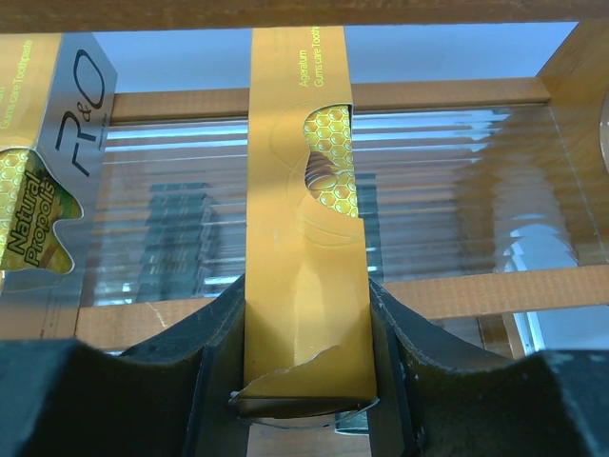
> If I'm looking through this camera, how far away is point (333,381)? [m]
~0.104 metres.
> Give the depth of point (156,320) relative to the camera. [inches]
~6.6 inches.
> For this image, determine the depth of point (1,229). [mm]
~132 millimetres.
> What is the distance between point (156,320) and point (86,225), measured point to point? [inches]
~2.3 inches.
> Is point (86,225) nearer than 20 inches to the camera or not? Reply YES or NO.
YES.
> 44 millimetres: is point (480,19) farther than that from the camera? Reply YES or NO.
YES.
